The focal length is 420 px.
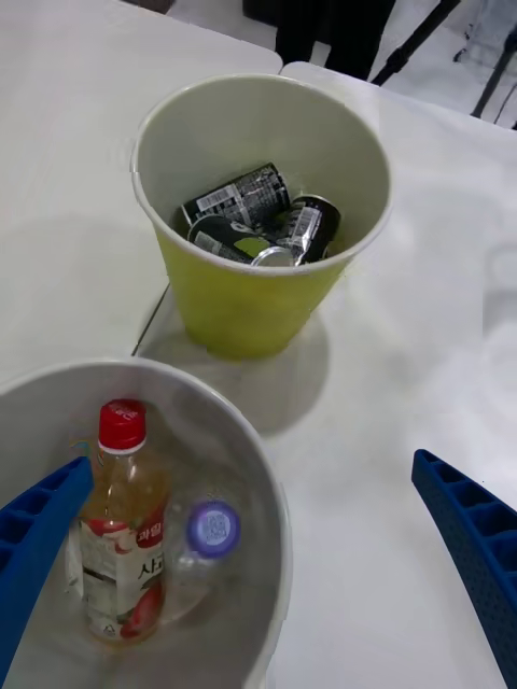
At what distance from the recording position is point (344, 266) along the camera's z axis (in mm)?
319

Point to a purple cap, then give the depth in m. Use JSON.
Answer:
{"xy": [211, 528], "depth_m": 0.239}

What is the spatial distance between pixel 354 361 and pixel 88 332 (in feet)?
1.05

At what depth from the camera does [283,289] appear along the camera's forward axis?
313 millimetres

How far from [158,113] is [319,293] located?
0.643 feet

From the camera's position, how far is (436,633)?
0.41 m

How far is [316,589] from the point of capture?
413 millimetres

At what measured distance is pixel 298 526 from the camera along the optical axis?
0.43 m

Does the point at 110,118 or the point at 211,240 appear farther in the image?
the point at 110,118

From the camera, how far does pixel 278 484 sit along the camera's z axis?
0.23m

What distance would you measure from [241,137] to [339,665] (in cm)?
51.0

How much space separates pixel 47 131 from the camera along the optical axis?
0.62 meters

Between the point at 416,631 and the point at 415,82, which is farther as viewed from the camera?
the point at 415,82

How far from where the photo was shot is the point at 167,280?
21.10 inches

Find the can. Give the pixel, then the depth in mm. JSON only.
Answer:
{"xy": [270, 255], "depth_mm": 330}

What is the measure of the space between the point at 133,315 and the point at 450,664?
0.49 metres

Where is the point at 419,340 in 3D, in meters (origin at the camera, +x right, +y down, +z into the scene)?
(0.207, -0.008, 0.538)

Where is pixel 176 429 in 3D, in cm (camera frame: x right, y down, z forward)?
(-5.4, 5.5, 28.5)

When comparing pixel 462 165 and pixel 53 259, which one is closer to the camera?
pixel 53 259

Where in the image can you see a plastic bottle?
(120,517)
